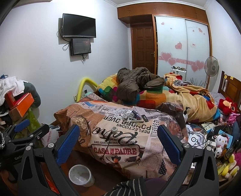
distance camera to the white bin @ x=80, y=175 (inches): 22.8
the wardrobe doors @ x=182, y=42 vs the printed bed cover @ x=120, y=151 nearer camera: printed bed cover
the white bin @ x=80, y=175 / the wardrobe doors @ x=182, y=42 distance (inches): 114.8
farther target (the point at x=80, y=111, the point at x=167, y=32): point at x=167, y=32
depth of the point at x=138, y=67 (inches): 36.9
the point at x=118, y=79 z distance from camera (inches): 41.5
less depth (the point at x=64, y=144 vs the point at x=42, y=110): point at x=64, y=144
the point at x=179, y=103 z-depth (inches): 24.9
